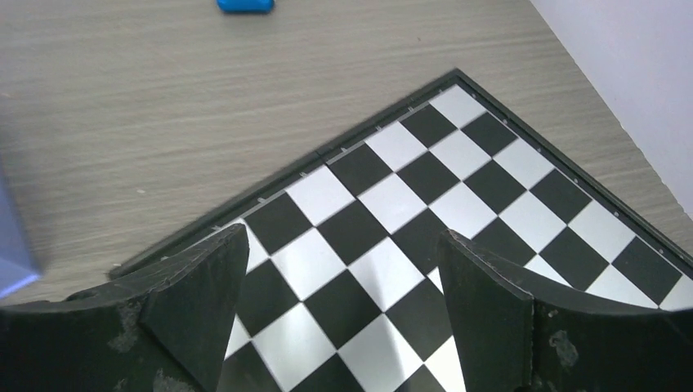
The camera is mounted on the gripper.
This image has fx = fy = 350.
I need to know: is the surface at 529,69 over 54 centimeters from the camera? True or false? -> false
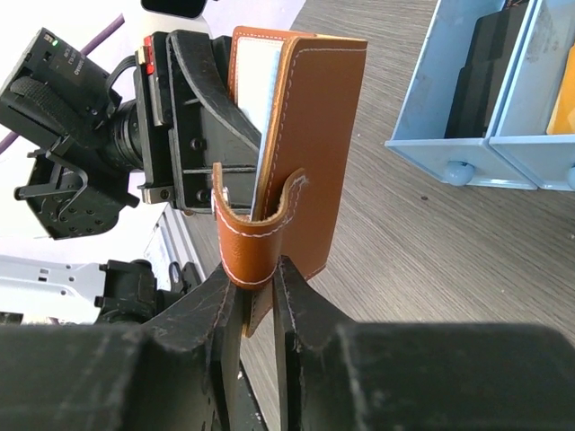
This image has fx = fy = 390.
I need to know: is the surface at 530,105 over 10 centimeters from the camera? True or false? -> true
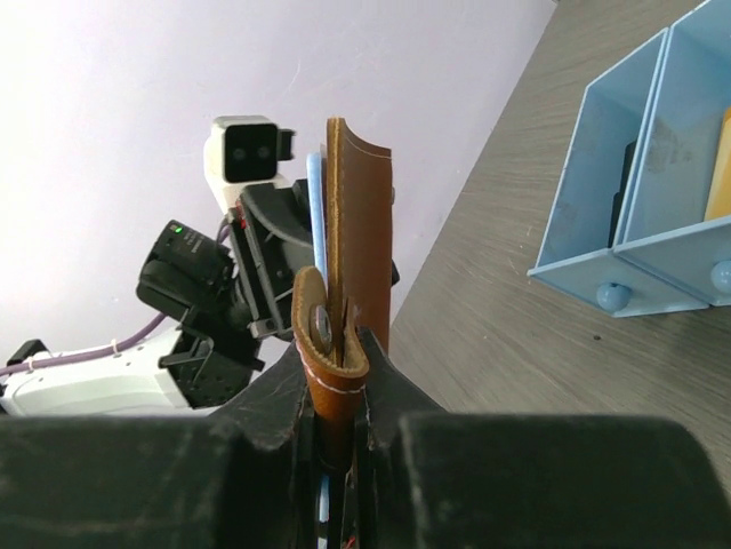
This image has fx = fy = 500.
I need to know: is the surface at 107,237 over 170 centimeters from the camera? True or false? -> false
